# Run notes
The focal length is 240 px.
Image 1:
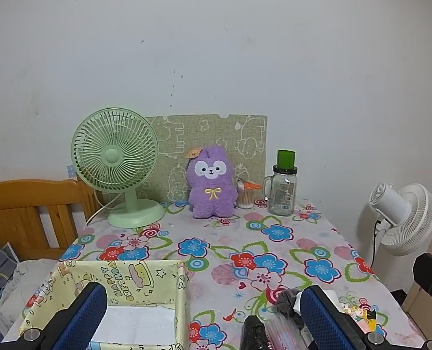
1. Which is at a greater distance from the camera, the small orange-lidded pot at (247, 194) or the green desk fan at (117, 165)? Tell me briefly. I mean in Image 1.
The small orange-lidded pot, I'd say.
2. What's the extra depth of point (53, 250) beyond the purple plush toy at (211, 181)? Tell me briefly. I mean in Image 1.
Something like 105 mm.
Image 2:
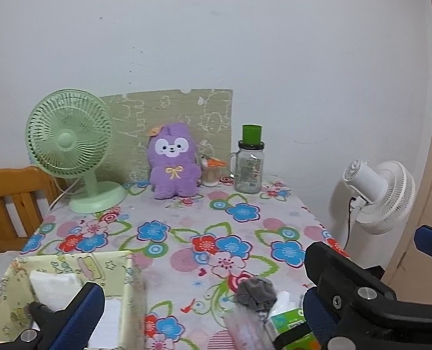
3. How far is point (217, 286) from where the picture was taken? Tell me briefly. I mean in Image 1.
401 mm from the camera.
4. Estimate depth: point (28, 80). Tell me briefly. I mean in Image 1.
Roughly 636 mm.
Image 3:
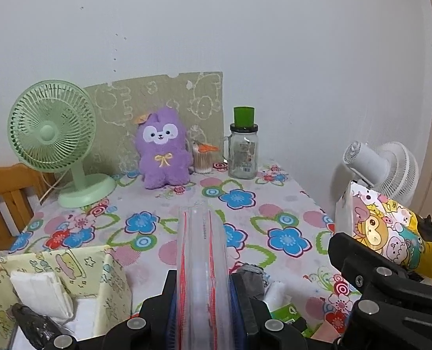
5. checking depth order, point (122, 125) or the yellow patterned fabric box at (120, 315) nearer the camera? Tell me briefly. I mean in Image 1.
Closer: the yellow patterned fabric box at (120, 315)
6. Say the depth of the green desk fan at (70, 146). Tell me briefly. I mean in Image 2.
Close to 457 mm.
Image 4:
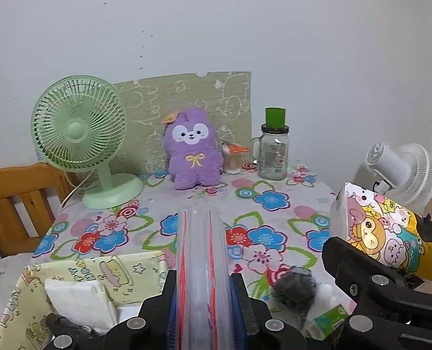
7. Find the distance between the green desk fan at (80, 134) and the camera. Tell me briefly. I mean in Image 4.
Around 421 mm.
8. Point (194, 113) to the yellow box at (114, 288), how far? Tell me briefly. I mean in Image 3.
roughly 567 mm
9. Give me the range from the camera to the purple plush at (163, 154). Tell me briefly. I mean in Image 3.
Maybe 595 mm.
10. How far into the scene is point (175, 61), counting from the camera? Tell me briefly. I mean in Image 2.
Somewhere near 650 mm.
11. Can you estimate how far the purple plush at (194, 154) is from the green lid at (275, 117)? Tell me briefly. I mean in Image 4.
They're about 220 mm apart.
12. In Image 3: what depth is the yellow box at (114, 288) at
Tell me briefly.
Somewhere near 223 mm.
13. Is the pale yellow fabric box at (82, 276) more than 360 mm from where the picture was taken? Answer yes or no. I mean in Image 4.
no
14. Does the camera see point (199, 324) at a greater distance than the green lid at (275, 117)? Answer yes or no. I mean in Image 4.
no
